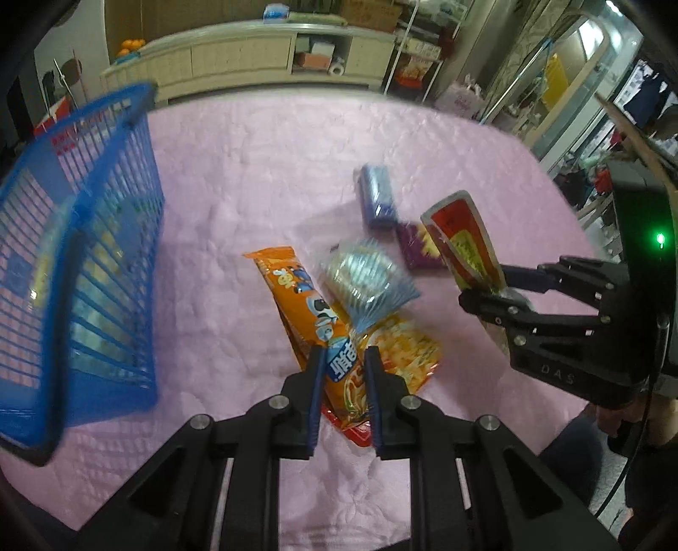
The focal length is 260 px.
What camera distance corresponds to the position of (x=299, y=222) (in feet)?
0.77

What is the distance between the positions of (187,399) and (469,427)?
0.18m

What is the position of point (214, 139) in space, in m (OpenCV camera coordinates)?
(-0.165, -0.185, 0.267)

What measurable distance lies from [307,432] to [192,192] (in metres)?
0.26

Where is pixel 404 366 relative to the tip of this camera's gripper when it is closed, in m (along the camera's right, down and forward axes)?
(0.045, 0.025, 0.048)

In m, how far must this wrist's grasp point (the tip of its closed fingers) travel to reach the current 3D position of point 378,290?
0.08

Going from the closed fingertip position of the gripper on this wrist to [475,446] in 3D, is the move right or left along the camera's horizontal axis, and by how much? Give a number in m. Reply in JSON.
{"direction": "right", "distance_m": 0.039}

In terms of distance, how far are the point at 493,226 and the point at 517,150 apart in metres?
0.36

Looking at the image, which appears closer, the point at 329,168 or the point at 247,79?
the point at 329,168

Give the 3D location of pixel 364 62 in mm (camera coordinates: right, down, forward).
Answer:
(128, -1294, 1107)

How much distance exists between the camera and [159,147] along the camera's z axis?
0.25 metres

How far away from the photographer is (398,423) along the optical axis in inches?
2.78

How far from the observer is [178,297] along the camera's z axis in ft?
0.59

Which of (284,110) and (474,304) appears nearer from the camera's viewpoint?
(474,304)

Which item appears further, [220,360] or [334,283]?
[334,283]

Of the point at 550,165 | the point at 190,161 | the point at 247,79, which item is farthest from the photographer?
the point at 550,165

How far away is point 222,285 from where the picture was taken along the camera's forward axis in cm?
19.4

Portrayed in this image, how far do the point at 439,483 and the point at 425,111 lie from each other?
546 millimetres

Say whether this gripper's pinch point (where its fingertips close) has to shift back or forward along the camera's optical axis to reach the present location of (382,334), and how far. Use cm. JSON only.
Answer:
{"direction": "forward", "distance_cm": 6.0}

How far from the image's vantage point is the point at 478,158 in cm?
36.8

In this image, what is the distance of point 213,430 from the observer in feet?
0.20

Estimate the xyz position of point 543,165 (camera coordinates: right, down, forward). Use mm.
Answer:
(1391, -822, 1249)

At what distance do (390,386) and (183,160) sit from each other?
1.044ft

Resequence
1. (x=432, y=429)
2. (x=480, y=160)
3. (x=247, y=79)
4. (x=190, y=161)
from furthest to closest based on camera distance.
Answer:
1. (x=247, y=79)
2. (x=480, y=160)
3. (x=190, y=161)
4. (x=432, y=429)

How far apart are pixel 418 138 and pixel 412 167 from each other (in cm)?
8.9

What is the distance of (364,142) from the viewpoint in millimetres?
313

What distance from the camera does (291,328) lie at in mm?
131
